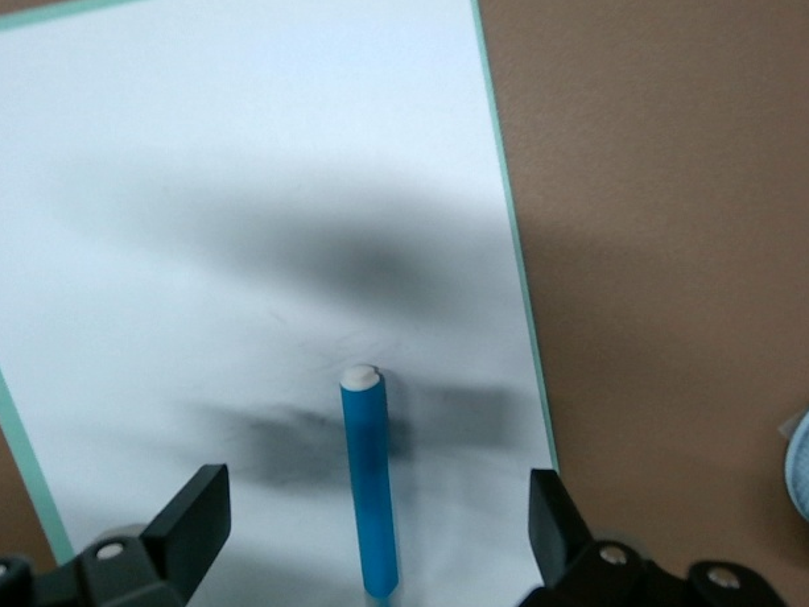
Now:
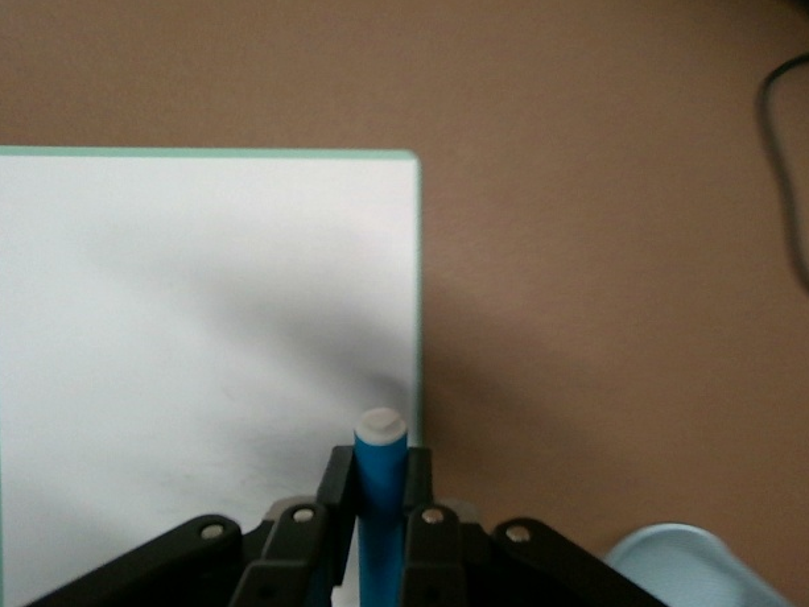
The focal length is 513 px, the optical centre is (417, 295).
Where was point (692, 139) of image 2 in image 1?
out of view
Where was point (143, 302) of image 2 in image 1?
[140, 225]
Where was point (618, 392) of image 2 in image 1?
[787, 215]
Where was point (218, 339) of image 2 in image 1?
[248, 252]
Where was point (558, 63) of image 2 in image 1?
out of view
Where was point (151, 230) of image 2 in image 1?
[121, 125]
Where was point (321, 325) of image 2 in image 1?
[376, 205]
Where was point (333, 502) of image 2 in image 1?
on the gripper
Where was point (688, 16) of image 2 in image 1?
out of view
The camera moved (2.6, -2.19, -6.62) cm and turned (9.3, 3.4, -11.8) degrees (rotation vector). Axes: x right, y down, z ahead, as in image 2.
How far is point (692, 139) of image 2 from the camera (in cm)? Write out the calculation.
In image 1: out of view, so can't triangulate
Depth by eye ≈ 27.2 cm
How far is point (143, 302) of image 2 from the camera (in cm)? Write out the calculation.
In image 1: (140, 225)
Lens distortion: small
With the camera's turn undone = (140, 225) rotated by (-9.3, -3.4, 11.8) degrees = (117, 248)
Disparity in y = 248 - 302 = -54 px
Pixels from centre = 248 - 295 = -47 px
Depth = (focal length × move down - pixels from centre × move ahead) / disparity = (513 × (-2.19) - (-47) × (-6.62)) / (-54) = (-1123.47 - 311.14) / (-54) = -1434.61 / (-54) = 26.6 cm
